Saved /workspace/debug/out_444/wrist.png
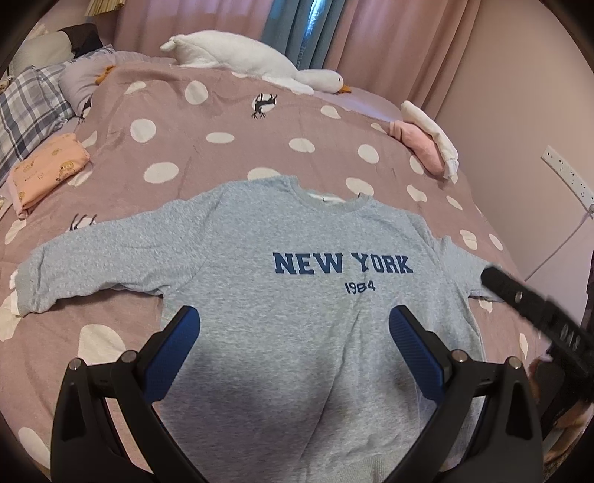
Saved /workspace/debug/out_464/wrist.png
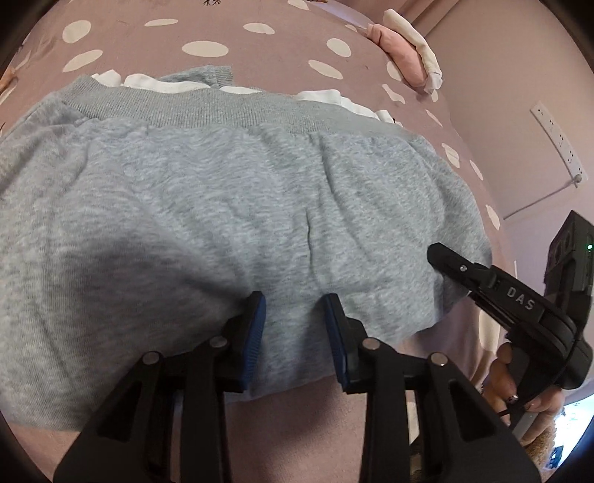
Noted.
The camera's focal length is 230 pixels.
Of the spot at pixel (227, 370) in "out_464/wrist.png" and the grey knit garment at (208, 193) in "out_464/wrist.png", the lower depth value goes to the spot at pixel (227, 370) in "out_464/wrist.png".
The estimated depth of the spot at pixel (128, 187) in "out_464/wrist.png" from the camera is 3.4 inches.
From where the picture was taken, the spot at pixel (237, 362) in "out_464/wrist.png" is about 2.6 inches away.
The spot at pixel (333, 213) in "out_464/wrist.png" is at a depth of 5.2 inches.
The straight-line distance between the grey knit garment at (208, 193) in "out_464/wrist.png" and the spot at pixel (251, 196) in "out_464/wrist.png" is 0.9 inches.
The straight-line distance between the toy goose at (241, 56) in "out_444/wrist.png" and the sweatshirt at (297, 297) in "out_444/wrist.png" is 29.4 inches.
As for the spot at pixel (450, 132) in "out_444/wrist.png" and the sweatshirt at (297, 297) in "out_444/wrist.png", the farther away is the spot at pixel (450, 132) in "out_444/wrist.png".
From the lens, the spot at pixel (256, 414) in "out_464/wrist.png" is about 3.5 inches away.
